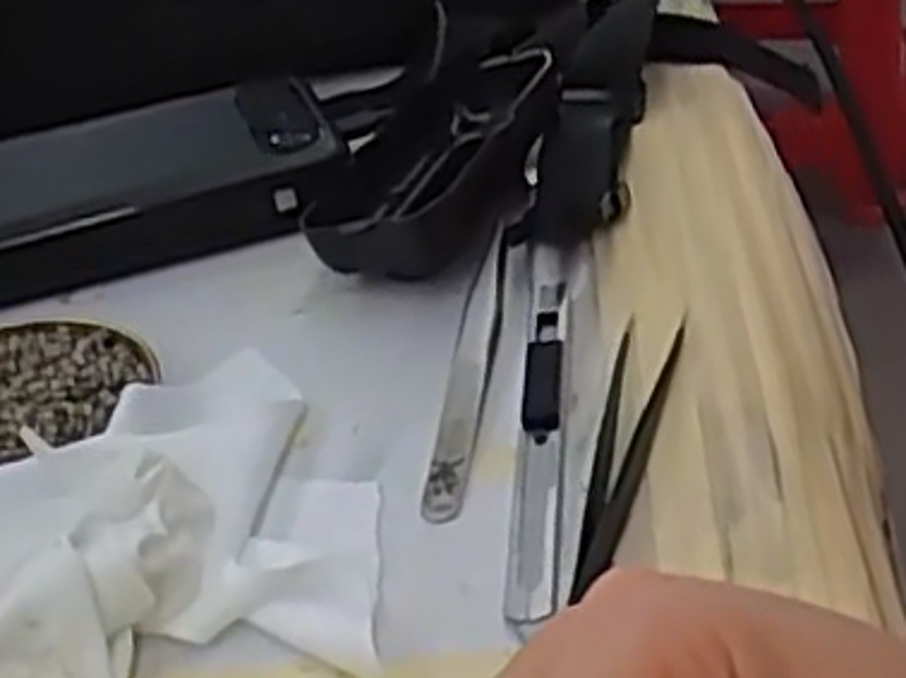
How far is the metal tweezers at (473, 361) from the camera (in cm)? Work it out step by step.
Opposite edges: (504, 220), (438, 524)
Physical size parallel to the image plane: about 8.4 cm
Size in pixels = sqrt((504 - 438)^2 + (524 - 220)^2) = 311 px
Focal length: about 1430 px
Distance from the camera = focal length * physical size / size in pixels = 1430 * 8.4 / 311 = 38.6 cm
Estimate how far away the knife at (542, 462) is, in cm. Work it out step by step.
Opposite edges: (562, 248), (532, 627)
Physical size parallel to the image plane: about 9.8 cm
Size in pixels = sqrt((562 - 532)^2 + (627 - 248)^2) = 380 px
Distance from the camera = focal length * physical size / size in pixels = 1430 * 9.8 / 380 = 36.9 cm
